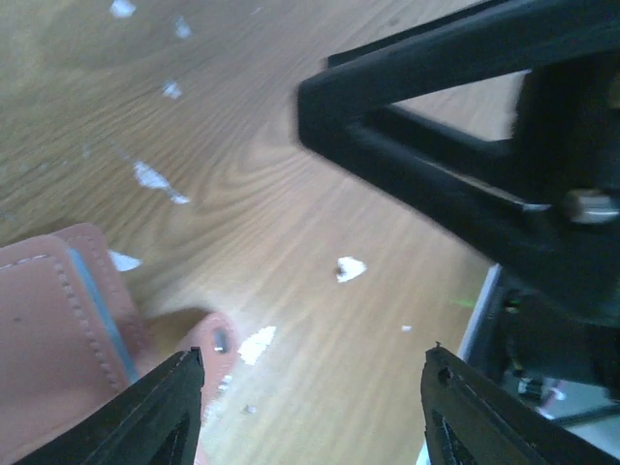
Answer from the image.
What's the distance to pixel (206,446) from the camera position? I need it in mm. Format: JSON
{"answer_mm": 144}

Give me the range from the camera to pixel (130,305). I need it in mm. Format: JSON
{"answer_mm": 130}

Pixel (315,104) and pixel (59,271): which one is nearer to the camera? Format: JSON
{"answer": "pixel (315,104)"}

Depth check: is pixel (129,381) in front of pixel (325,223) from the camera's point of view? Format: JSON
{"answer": true}

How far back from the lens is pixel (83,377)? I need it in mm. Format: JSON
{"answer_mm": 119}

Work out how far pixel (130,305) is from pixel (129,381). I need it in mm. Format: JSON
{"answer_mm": 25}

